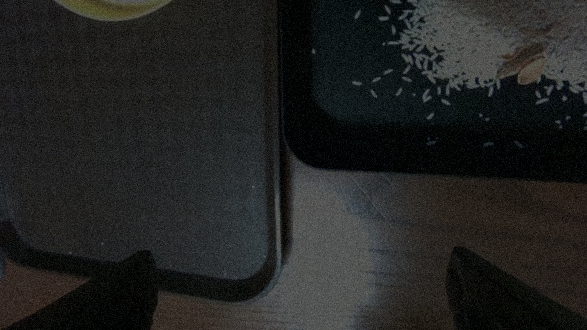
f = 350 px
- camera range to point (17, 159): 32.6 cm.
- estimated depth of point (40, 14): 28.1 cm.
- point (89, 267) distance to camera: 33.2 cm.
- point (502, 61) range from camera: 20.4 cm.
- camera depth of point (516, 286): 7.1 cm.
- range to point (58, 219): 33.2 cm.
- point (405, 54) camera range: 21.8 cm.
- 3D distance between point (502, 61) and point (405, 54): 5.6 cm.
